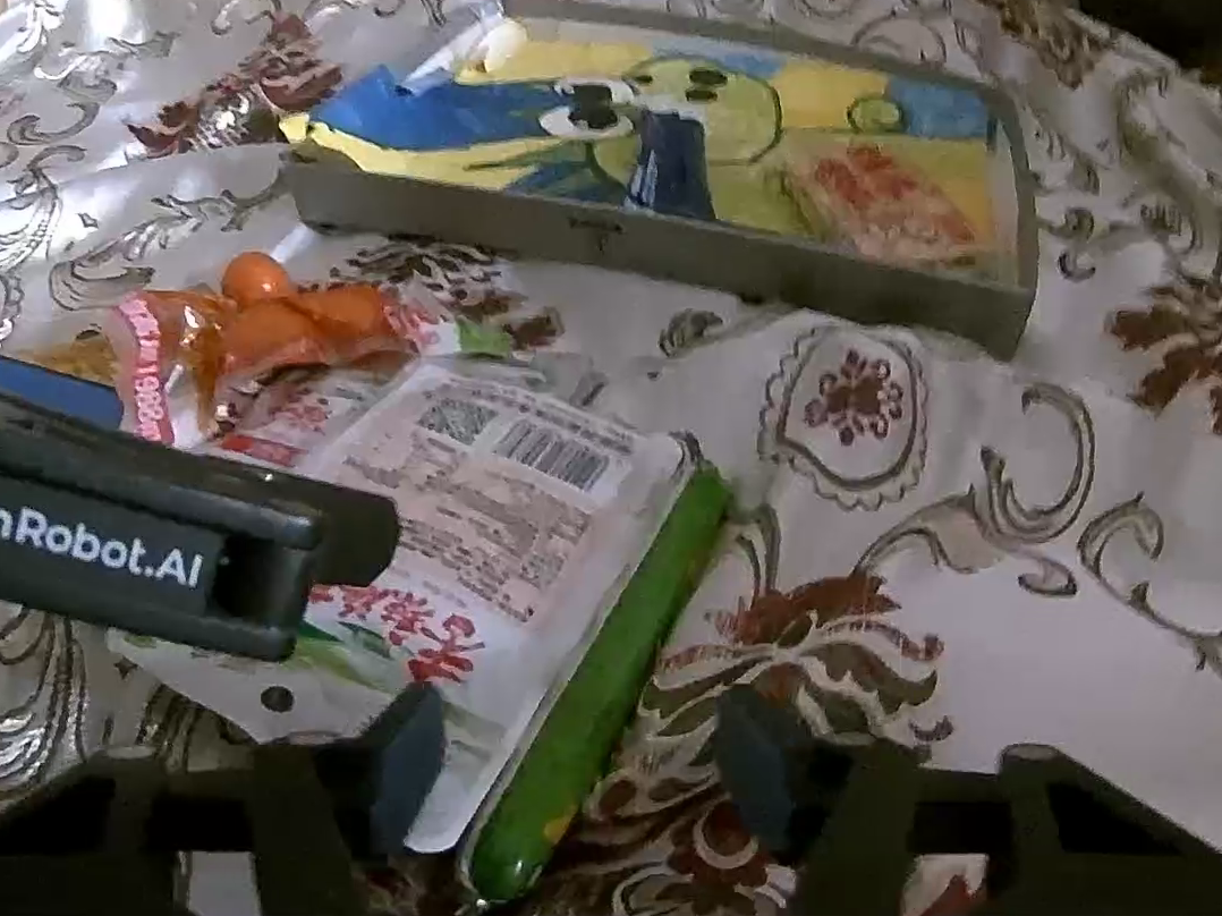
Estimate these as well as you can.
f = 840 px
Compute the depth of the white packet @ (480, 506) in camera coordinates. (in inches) 9.0 inches.
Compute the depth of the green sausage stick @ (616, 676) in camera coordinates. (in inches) 7.5 inches.
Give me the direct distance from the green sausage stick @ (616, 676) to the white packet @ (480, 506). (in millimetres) 65 millimetres.
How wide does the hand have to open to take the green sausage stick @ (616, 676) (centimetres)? 1.6 centimetres.
